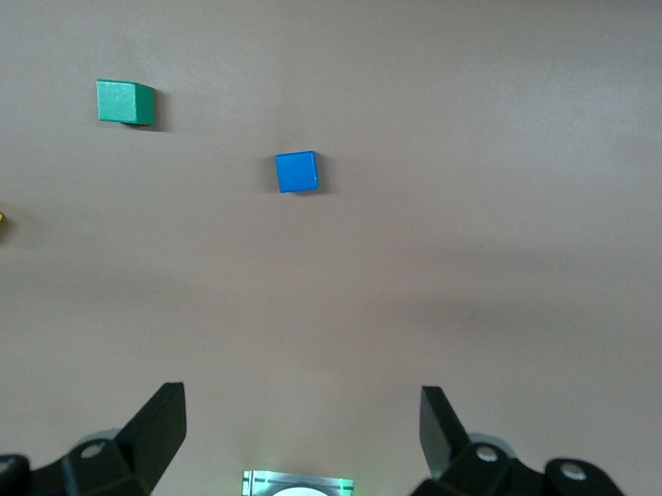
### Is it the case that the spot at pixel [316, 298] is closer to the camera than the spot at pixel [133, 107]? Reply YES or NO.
NO

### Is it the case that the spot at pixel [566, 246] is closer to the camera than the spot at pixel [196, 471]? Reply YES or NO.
YES

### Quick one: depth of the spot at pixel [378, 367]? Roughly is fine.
644 millimeters

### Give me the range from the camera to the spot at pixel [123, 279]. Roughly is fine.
609 millimeters

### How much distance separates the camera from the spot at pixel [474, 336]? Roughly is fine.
629 millimeters

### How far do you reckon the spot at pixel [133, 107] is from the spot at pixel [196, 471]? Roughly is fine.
603 millimeters

